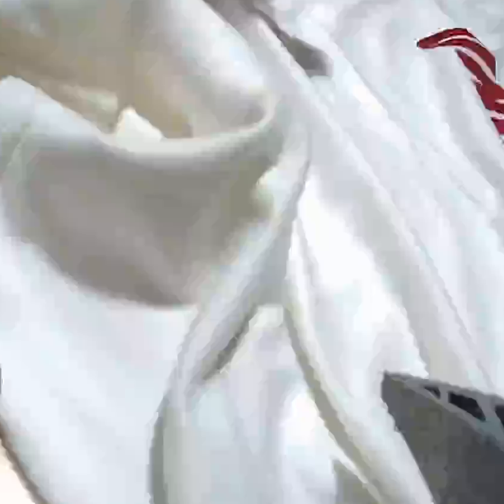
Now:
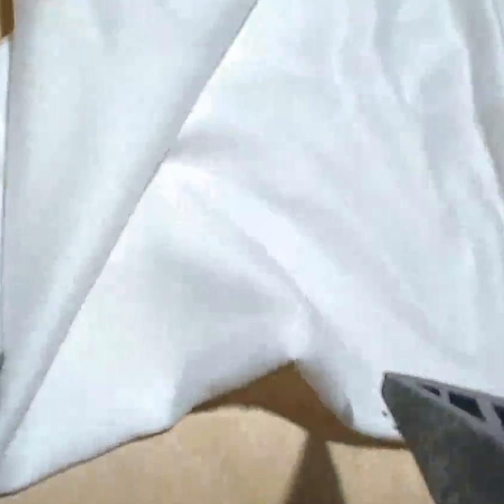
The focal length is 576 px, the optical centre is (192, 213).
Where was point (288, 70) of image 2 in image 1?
[180, 459]
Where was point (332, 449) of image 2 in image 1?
out of view
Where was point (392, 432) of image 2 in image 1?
out of view
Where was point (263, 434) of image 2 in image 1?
out of view
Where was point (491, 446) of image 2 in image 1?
on the gripper
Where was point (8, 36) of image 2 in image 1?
out of view
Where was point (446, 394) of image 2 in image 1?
on the gripper
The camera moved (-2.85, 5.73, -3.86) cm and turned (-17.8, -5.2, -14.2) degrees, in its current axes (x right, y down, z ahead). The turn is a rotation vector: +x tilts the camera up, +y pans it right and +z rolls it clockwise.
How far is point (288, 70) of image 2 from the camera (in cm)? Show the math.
In image 1: (180, 459)
Lens distortion: small
With the camera's turn undone = (180, 459) rotated by (17.8, 5.2, 14.2) degrees = (197, 265)
Parallax in y = 265 - 70 = 195 px
Pixels from centre = 265 - 213 = 52 px
Depth = (focal length * move down - pixels from centre * move ahead) / parallax = (576 * 5.73 - 52 * (-3.86)) / 195 = (3300.48 - (-200.72)) / 195 = 3501.2 / 195 = 18.0 cm
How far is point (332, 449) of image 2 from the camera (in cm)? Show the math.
In image 1: out of view, so can't triangulate
Depth: about 14.1 cm
